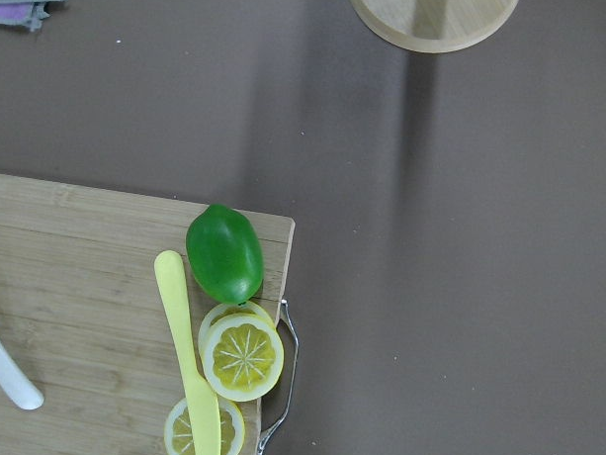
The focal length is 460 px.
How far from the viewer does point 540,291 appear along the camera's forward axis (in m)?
0.35

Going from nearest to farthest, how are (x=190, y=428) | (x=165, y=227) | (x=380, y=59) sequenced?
(x=190, y=428)
(x=165, y=227)
(x=380, y=59)

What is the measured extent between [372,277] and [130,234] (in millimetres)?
192

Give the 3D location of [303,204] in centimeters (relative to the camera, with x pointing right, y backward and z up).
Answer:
(0.1, -37.0, 1.9)

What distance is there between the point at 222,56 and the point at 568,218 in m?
0.31

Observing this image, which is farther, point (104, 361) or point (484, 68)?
point (484, 68)

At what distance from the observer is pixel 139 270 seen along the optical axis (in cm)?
35.5

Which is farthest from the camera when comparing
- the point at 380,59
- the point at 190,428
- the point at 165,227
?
the point at 380,59

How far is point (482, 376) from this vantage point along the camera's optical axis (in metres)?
0.34

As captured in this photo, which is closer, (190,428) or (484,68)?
(190,428)

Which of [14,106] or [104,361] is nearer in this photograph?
[104,361]

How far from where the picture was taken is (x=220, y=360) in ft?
1.07

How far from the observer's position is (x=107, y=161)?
1.266 ft

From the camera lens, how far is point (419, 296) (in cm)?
35.4

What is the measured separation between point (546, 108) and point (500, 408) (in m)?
0.24

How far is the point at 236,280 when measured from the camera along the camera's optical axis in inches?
12.03

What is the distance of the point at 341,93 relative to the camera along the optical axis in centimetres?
38.2

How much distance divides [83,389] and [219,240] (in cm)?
16.1

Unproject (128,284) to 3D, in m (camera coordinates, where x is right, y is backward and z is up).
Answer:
(-0.135, -0.354, -0.044)

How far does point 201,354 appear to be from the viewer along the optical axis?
1.084ft

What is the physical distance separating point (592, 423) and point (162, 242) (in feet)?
1.15

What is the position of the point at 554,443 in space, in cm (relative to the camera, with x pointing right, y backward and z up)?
(18.5, -33.4, -16.0)

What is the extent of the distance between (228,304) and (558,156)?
0.924ft
